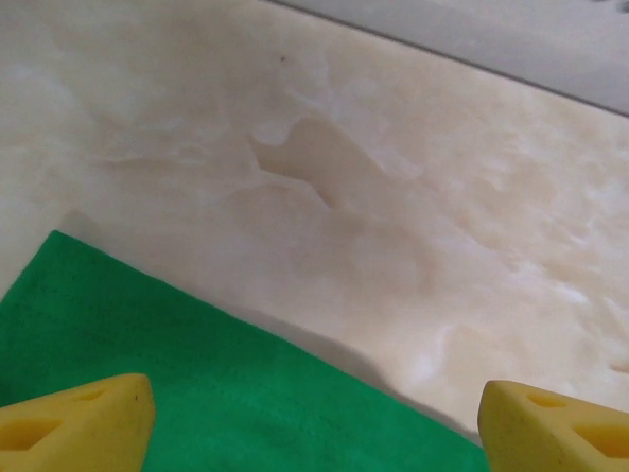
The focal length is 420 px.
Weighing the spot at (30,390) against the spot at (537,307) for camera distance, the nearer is the spot at (30,390).
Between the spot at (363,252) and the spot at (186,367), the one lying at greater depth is the spot at (363,252).
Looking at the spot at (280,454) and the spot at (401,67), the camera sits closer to the spot at (280,454).
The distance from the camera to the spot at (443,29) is 0.164 metres.
